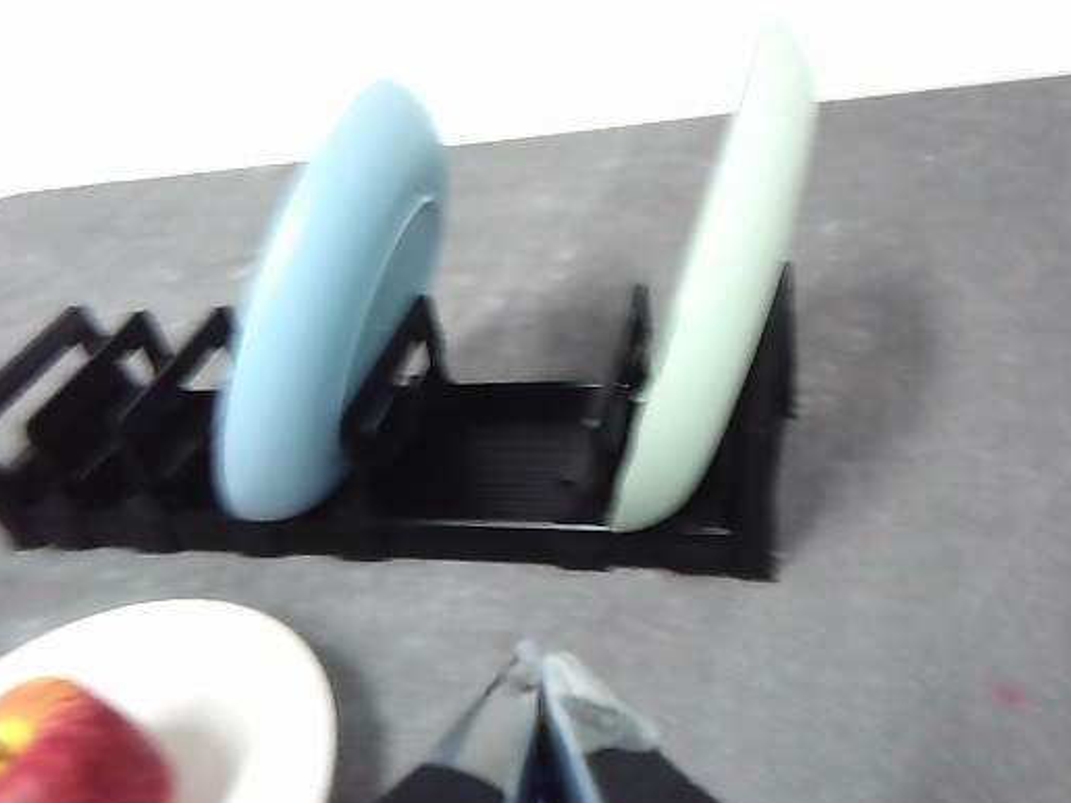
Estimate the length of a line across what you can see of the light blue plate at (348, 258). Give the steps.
Actual size ~ 18.4 cm
Opposite edges: (236, 517), (417, 103)
Apparent size = sqrt((417 - 236)**2 + (517 - 103)**2) = 452 px
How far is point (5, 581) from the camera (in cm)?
49.3
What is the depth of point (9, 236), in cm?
88.1
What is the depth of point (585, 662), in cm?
37.2
